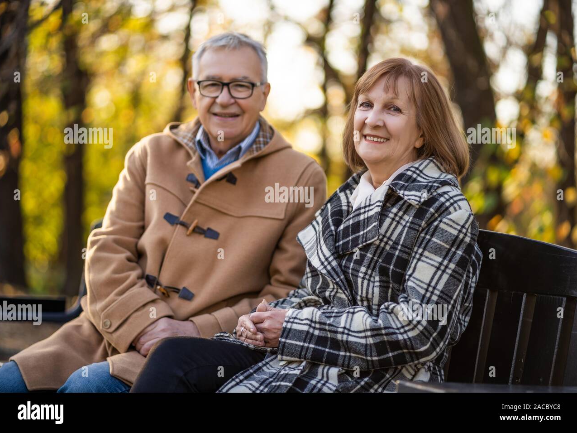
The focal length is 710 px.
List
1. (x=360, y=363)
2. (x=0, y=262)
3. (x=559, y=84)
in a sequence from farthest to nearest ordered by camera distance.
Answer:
(x=0, y=262)
(x=559, y=84)
(x=360, y=363)

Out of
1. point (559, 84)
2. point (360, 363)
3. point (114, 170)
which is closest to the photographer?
point (360, 363)

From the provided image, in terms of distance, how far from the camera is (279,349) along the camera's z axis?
8.52ft

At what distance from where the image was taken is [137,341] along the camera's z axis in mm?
3159

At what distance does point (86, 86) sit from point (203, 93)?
7859 mm

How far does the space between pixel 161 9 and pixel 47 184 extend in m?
7.94

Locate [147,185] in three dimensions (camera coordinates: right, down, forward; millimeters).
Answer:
(-686, -149, 3460)

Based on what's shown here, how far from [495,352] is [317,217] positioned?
0.90 metres

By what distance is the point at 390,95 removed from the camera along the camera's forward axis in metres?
2.70

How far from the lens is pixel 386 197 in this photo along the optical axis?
2664 mm

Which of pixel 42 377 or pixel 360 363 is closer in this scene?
pixel 360 363

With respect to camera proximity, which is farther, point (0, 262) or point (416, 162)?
point (0, 262)

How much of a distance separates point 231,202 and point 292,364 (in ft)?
3.47

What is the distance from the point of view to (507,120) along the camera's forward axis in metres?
5.05

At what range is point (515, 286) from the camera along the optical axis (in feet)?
8.98

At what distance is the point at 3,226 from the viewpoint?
30.4 ft

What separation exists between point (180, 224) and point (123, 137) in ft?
37.4

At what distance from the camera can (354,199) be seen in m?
2.88

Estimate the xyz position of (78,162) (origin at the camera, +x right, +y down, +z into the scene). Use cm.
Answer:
(-317, -81, 1075)

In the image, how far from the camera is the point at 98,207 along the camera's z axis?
19661mm

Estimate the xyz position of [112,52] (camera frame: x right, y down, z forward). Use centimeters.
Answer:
(-276, -257, 1114)
